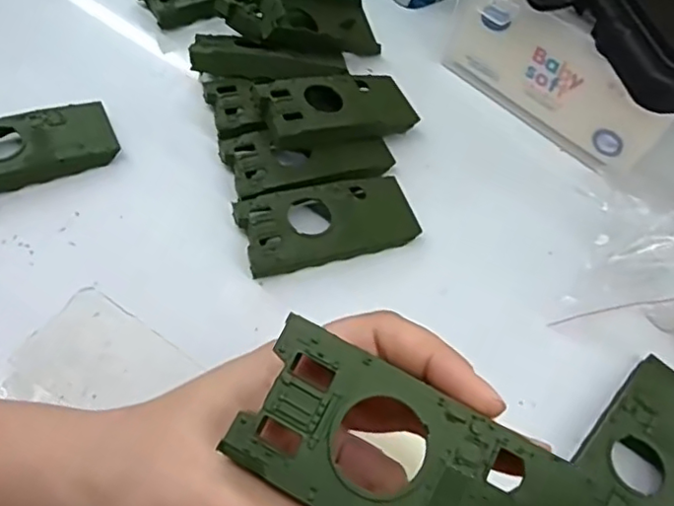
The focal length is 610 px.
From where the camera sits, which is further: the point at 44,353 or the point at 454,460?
the point at 44,353

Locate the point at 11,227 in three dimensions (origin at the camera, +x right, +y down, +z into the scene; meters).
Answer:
(-0.189, -0.015, 0.347)

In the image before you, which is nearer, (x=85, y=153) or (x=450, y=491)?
(x=450, y=491)

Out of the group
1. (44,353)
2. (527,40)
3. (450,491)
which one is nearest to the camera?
(450,491)

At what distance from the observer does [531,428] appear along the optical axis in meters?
0.320

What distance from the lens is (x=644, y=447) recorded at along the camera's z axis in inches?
11.75

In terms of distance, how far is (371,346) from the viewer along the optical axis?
0.199 m

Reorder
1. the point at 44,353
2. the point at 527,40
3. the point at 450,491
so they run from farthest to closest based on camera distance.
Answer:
1. the point at 527,40
2. the point at 44,353
3. the point at 450,491

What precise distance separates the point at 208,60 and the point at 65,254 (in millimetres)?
156

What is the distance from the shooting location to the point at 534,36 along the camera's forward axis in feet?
1.286

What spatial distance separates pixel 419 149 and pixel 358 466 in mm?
245

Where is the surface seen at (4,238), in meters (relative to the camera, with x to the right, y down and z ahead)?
(-0.191, -0.009, 0.343)

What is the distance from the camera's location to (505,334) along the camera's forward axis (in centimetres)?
34.7

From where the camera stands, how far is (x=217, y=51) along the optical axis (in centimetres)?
38.9

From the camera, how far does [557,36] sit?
37.8 cm

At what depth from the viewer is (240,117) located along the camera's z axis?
38.9cm

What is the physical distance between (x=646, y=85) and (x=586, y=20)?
0.220 feet

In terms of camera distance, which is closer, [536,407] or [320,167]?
[536,407]

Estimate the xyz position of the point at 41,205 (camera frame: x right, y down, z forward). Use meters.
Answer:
(-0.176, -0.028, 0.356)

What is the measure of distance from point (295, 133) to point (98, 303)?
14.8 cm

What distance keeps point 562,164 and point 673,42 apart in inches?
4.21

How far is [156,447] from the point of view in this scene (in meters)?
0.190

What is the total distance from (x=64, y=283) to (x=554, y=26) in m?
0.327
